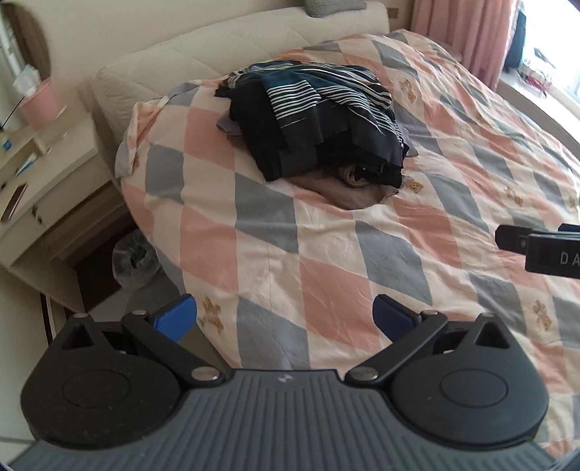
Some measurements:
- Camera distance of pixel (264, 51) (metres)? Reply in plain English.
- Measured from the camera, pixel (264, 51) is 0.889 metres away.
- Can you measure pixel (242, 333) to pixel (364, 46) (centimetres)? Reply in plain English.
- Going straight from pixel (242, 333) to pixel (364, 46) covers 94.4 centimetres.
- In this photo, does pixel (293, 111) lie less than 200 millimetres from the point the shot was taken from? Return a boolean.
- false
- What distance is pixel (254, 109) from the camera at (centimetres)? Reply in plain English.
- The distance from the camera to pixel (254, 109) is 48.6 centimetres.
